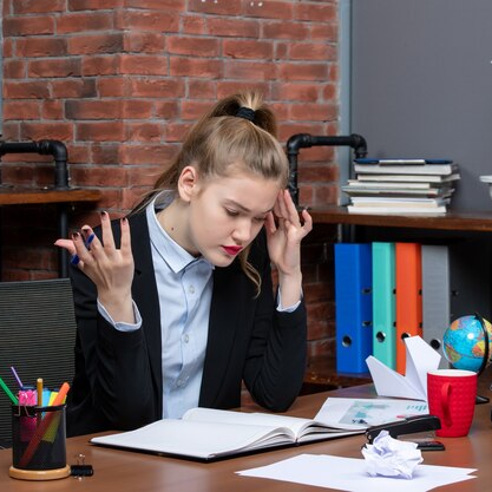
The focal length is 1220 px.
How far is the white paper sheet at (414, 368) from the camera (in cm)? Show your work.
Edge pixels: (365, 360), (441, 360)
Real size across the view ~ 15.0 cm
Size in pixels = 441 - 365 = 76 px
Depth = focal length * real size / size in pixels = 1220 * 15.0 / 76 = 240.8 cm
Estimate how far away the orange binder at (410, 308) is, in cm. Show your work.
Edge pixels: (404, 242), (404, 373)
Real size across the view ~ 38.0 cm
Size in pixels = 373 - 242 = 131 px
Depth = focal length * real size / size in pixels = 1220 * 38.0 / 131 = 353.9 cm
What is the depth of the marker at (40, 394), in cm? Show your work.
Edge pixels: (40, 377), (40, 407)
Real size across the view ~ 4.5 cm
Size in pixels = 407 - 377 = 30 px
Depth = focal length * real size / size in pixels = 1220 * 4.5 / 30 = 183.0 cm
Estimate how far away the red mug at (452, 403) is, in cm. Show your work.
Edge pixels: (451, 369), (451, 438)
Real size across the view ~ 11.9 cm
Size in pixels = 438 - 369 = 69 px
Depth = focal length * real size / size in pixels = 1220 * 11.9 / 69 = 210.4 cm
